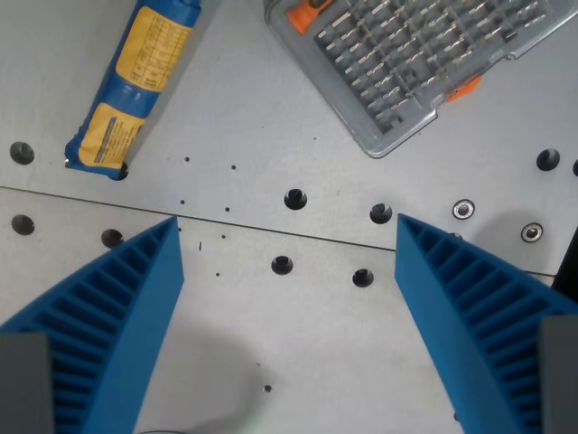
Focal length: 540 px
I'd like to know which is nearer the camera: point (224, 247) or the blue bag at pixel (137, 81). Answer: The blue bag at pixel (137, 81)
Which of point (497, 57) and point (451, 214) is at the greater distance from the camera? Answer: Point (451, 214)
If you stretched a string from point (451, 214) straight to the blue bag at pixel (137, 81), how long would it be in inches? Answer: ~10.3 in
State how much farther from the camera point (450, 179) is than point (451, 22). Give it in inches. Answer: ~2.5 in
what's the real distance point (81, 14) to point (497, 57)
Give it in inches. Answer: ~11.2 in
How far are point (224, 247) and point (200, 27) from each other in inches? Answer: ~6.8 in
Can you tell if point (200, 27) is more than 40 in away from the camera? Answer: No
